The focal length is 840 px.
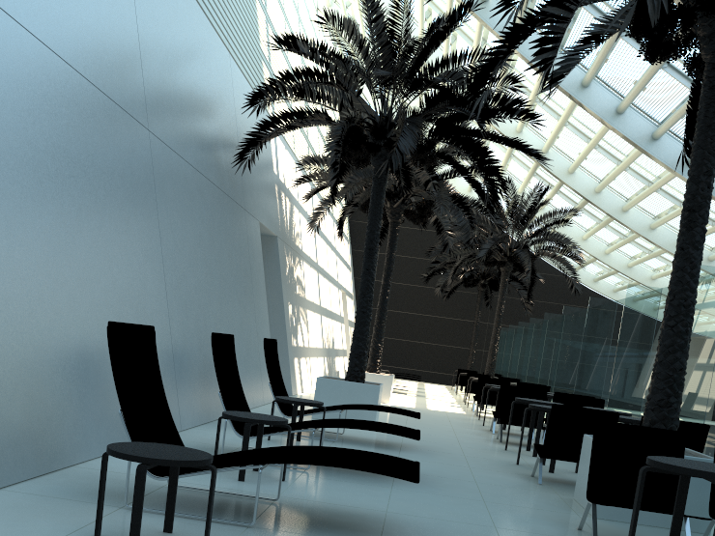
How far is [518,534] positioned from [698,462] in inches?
56.4

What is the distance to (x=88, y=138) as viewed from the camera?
7.74 meters

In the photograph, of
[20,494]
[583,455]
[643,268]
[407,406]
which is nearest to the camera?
[20,494]

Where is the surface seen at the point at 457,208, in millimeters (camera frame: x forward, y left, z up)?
(19084, -2184, 1256)

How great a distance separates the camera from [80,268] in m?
7.10

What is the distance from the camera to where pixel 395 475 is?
498 centimetres

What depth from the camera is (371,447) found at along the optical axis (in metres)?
10.1

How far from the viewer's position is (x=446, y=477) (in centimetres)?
835

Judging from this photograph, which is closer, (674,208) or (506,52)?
(506,52)

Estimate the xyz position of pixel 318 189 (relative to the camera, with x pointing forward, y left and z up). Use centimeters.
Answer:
(2028, 91, 175)

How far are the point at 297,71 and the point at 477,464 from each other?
7.06 m

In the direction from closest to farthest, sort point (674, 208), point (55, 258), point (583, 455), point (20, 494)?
point (20, 494) < point (55, 258) < point (583, 455) < point (674, 208)

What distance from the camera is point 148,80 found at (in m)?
9.86

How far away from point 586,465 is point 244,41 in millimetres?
11381

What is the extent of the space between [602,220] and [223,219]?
18.5 m

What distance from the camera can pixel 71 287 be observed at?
6.86m

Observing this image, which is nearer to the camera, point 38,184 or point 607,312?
point 38,184

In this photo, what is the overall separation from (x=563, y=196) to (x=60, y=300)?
24.0 meters

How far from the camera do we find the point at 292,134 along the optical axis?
866 inches

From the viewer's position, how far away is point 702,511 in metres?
6.96

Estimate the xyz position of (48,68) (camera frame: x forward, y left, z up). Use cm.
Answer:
(710, 243, 154)

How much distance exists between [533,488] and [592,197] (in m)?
18.3

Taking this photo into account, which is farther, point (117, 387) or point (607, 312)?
point (607, 312)
